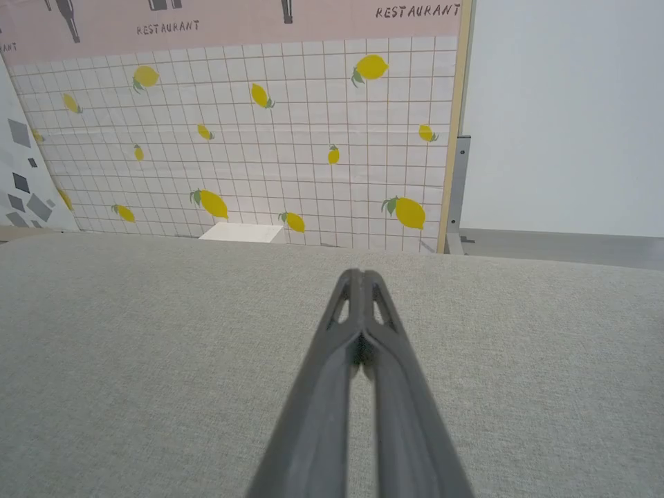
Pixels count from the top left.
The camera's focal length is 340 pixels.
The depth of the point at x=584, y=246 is 102.3 cm.
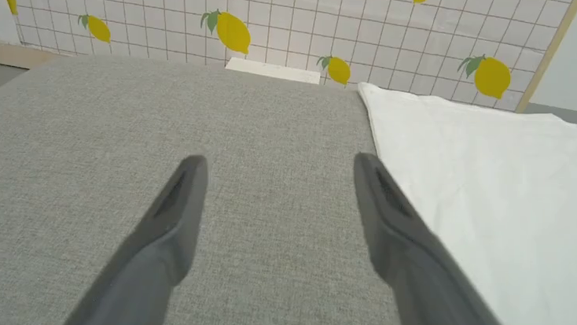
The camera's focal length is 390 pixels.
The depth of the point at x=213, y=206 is 24.9 cm.
